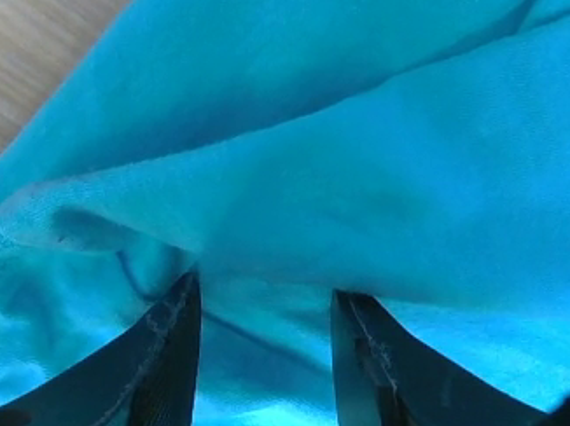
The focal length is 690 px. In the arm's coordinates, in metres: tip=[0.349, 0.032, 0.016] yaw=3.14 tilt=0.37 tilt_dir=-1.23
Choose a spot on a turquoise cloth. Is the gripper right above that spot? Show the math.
Turquoise cloth: at (486, 65)
Spot straight below the gripper: (269, 297)
Offset right in the picture ≈ 0.039 m
Offset up in the picture ≈ 0.054 m
Picture right, in the arm's axes = (cos(yaw), sin(yaw)) = (cos(3.14), sin(3.14)) = (-1.000, 0.002)
Picture up, in the arm's axes = (-sin(yaw), cos(yaw)) = (-0.002, -1.000)
Move = offset right × picture right + offset up × picture up = 0.039 × (-1.000, 0.002) + 0.054 × (-0.002, -1.000) = (-0.039, -0.054) m
Target = tip + move = (0.349, 0.032) + (-0.039, -0.054) = (0.310, -0.022) m
Length of the move = √((-0.039)² + (-0.054)²) = 0.067 m
Lined up (within 0.02 m)? 0.067 ≥ 0.02, so no
